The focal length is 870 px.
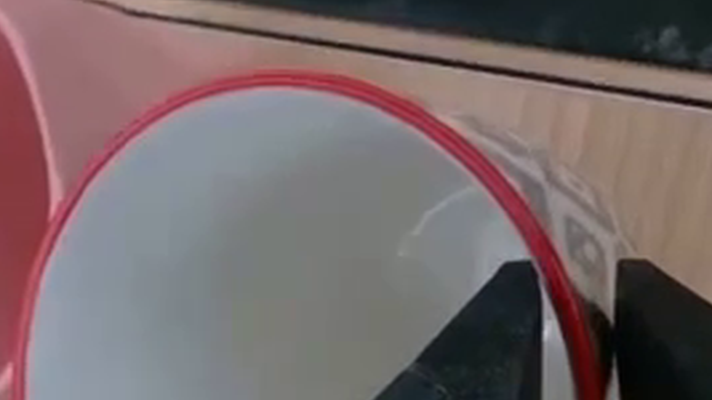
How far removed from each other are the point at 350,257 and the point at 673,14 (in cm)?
10.7

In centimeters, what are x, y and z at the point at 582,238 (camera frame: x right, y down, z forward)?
(3.0, 0.5, 10.9)

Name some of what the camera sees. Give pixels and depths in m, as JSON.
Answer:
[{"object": "patterned white mug", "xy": [273, 329], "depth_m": 0.153}]

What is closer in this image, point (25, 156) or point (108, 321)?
point (108, 321)

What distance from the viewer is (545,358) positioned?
0.093 metres

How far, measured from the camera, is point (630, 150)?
0.633ft

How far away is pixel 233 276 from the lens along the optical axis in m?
0.145

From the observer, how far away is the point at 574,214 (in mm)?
114

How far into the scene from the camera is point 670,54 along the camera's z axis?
61mm

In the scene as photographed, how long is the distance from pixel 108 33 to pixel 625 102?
0.111 m

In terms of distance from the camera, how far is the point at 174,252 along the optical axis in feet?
0.451

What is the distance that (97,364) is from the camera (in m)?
0.136

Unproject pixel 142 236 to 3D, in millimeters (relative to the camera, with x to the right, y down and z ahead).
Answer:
(-30, 5, 133)

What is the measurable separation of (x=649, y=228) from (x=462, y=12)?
0.452 feet

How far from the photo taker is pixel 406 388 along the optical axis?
72mm

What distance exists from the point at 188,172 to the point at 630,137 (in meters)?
0.108

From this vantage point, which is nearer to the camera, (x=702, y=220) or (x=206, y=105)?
(x=206, y=105)

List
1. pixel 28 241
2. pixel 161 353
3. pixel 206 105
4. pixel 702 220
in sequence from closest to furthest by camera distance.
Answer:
pixel 206 105 < pixel 161 353 < pixel 702 220 < pixel 28 241
